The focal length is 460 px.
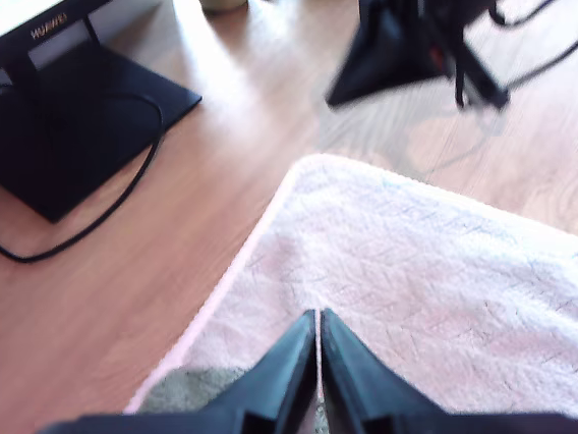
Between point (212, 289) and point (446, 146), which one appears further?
point (446, 146)

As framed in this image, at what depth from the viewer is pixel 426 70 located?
11.40 inches

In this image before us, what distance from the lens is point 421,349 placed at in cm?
29.6

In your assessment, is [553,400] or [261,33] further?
[261,33]

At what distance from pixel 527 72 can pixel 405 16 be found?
237 millimetres

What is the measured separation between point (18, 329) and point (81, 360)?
55 millimetres

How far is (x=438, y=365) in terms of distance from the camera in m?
0.289

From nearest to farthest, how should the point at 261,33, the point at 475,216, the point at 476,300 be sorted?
the point at 476,300 → the point at 475,216 → the point at 261,33

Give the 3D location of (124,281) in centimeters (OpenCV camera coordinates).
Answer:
(-12.1, 4.8, 34.3)

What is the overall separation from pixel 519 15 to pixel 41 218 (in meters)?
0.522

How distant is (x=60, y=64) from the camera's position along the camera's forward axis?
49.1 centimetres

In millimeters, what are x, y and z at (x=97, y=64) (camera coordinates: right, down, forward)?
(-199, -158, 489)

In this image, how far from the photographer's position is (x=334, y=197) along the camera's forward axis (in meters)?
0.376

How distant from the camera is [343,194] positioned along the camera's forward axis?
378mm

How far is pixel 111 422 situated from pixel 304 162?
35.3 centimetres

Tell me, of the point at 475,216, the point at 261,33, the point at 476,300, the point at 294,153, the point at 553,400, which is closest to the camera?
the point at 553,400

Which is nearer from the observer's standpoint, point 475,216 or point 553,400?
point 553,400

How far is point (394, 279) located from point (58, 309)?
24.0 centimetres

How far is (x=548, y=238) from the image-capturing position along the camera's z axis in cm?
33.8

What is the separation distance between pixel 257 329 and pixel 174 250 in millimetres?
95

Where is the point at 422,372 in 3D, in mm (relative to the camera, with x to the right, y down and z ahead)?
(84, 98, 287)

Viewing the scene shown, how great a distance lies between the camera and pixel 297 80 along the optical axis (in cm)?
46.8

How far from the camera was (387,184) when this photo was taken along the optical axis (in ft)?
1.246
